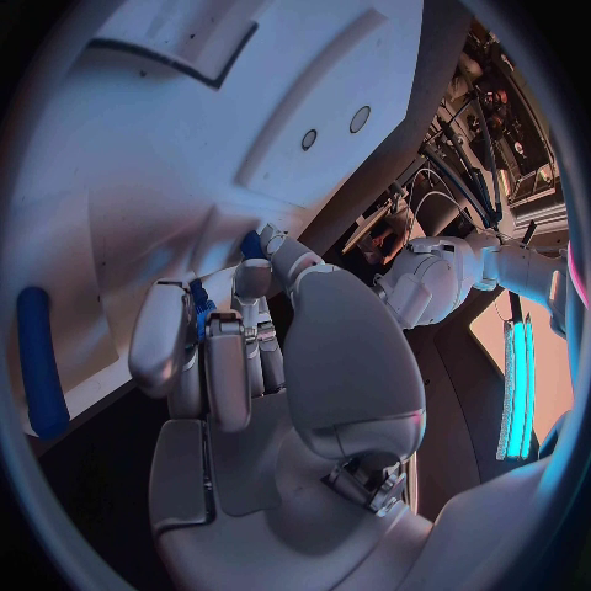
- distance camera point (265, 161)
A rough figure will do.
- 8 centimetres
- Pick the nearer of point (198, 138) and point (264, 149).
- point (198, 138)
- I want to know how far point (329, 139) is from the camera. A rough figure will do.
- 9 centimetres
- what is distance of point (341, 150) to the camera
A rough figure will do.
- 12 centimetres
